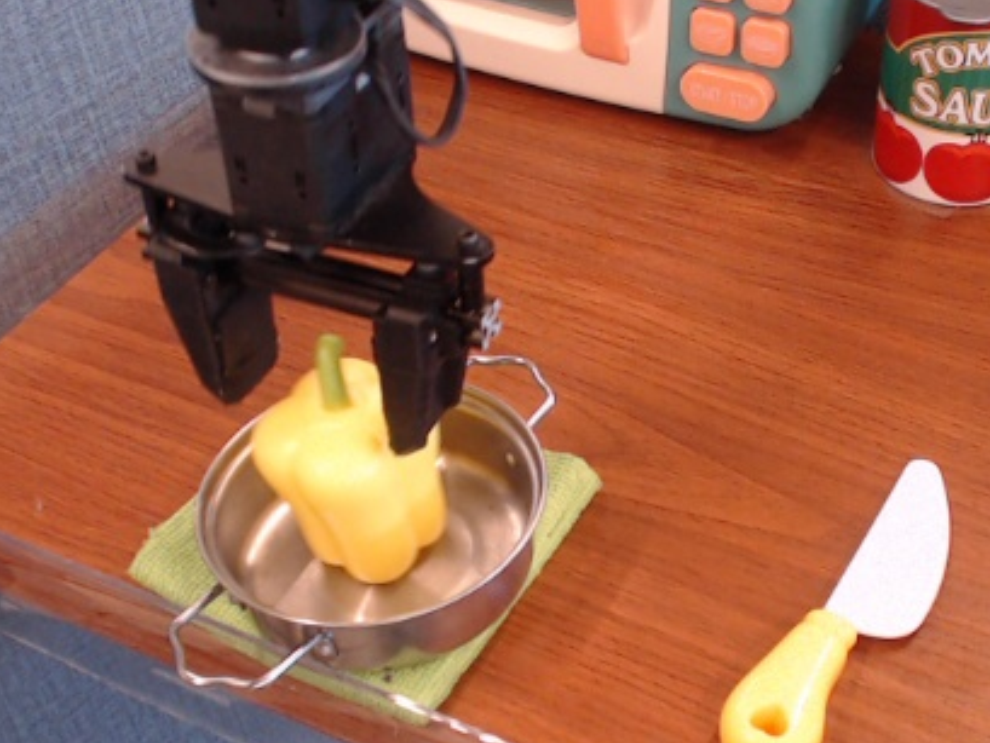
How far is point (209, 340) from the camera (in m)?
0.39
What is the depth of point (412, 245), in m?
0.35
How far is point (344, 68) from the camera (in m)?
0.33
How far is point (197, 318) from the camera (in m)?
0.39
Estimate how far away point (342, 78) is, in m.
0.33
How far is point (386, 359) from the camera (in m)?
0.37
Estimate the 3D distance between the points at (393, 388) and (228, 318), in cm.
5.6
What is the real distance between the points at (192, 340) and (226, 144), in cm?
6.7
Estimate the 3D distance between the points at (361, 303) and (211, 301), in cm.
4.4
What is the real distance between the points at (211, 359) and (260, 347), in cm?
2.1
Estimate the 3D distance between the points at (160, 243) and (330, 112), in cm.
6.8
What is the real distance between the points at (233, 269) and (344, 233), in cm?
4.5
